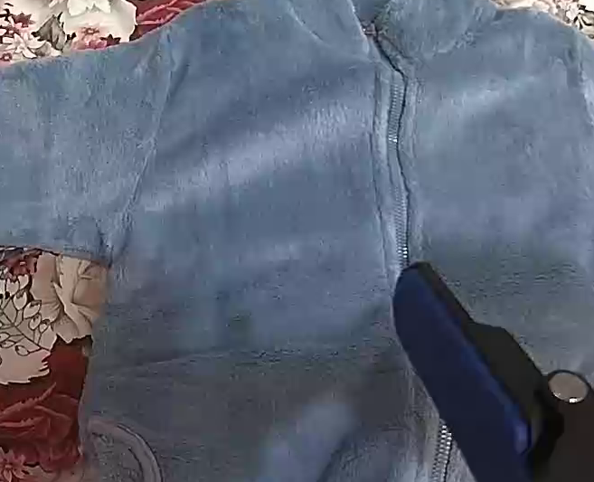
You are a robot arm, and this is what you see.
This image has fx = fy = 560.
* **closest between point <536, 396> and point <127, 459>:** Point <536, 396>
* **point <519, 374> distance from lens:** 8.8 cm
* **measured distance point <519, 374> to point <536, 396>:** 0.6 cm
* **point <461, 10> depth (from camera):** 37.5 cm
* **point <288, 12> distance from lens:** 34.8 cm
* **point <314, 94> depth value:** 34.6 cm
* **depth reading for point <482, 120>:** 35.5 cm
